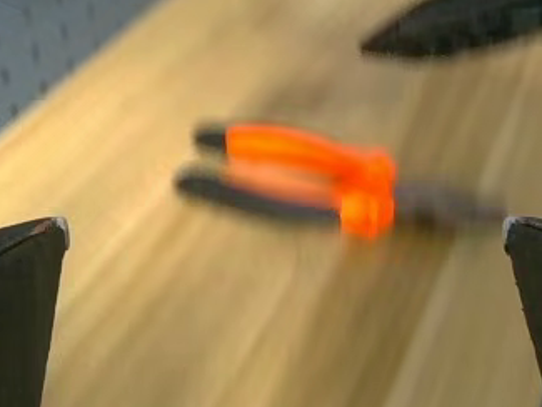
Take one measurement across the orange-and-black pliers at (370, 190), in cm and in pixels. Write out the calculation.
Real span ≈ 13.7 cm
Edges: (225, 160), (501, 218)
Apparent span = √((501 − 225)² + (218 − 160)²) = 282 px
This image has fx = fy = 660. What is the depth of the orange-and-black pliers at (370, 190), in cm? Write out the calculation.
Distance = focal length × real span ÷ apparent span = 660 × 13.7 ÷ 282 = 32.1 cm
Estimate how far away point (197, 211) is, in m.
0.315
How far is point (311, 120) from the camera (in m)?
0.367
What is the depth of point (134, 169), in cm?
33.2
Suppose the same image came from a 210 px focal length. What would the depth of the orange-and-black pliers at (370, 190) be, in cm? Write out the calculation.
Distance = focal length × real span ÷ apparent span = 210 × 13.7 ÷ 282 = 10.2 cm
